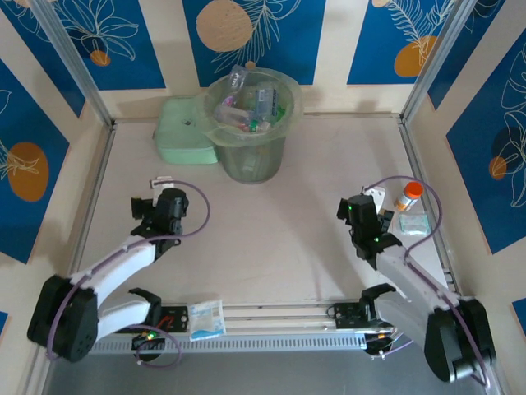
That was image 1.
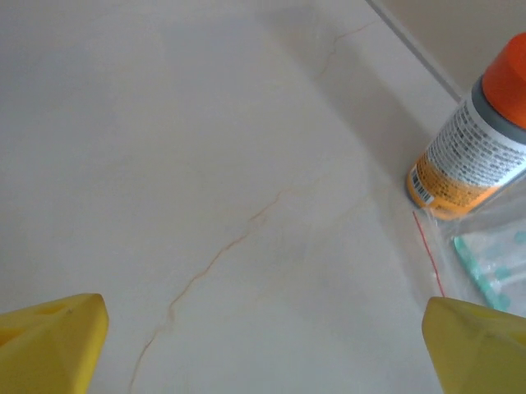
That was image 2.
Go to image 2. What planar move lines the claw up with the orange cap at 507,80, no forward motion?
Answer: 11.3 cm right / 5.4 cm up
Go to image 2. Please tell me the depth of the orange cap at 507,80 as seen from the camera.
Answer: ~15.0 cm
